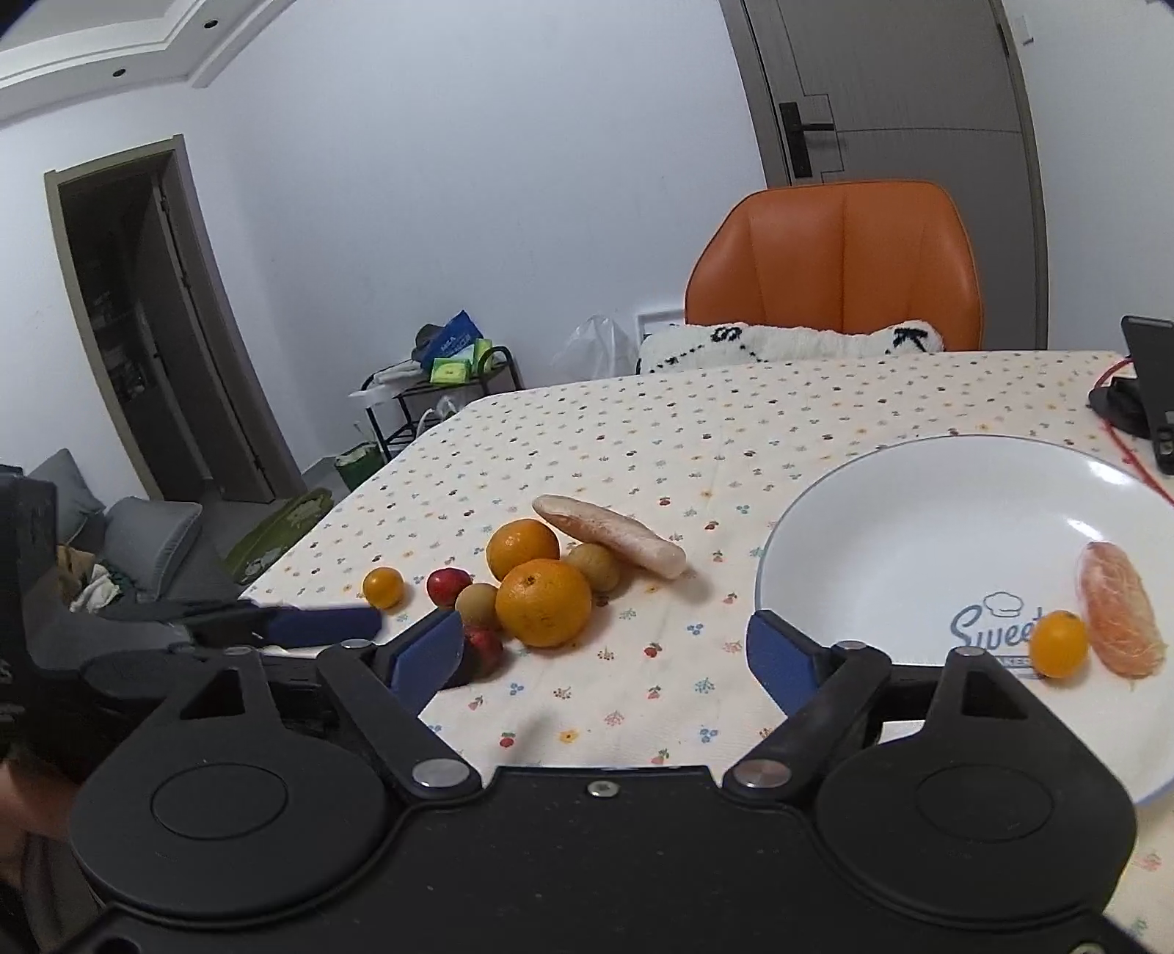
Question: How far away from the viewer does the small red fruit near x=446, y=581 sit (cm)? A rough figure will do.
Answer: 28 centimetres, roughly.

Question: would the big orange near x=544, y=597 be more than 3.1 centimetres across
Answer: yep

Question: How far are the big orange near x=544, y=597 and the tiny orange near x=1057, y=647 from each other (cm)? A rough figure will do.
Answer: About 21 centimetres apart.

Question: the depth at the tiny orange near x=1057, y=647 (cm)? A rough figure will do.
Answer: 13 centimetres, roughly.

